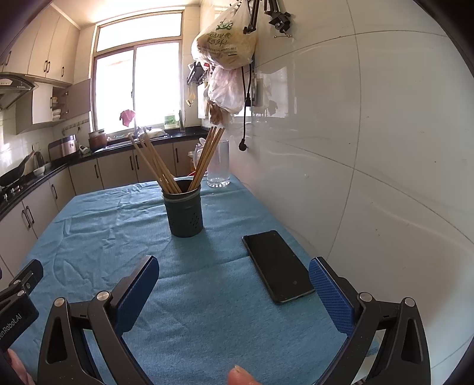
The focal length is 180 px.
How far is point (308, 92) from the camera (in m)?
0.369
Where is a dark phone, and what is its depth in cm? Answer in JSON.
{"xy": [283, 274], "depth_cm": 26.4}
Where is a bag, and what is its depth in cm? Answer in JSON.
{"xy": [226, 86], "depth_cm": 70.3}
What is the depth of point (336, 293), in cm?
7.0
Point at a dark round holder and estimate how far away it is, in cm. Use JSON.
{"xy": [183, 207], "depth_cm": 33.3}
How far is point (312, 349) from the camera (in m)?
0.153
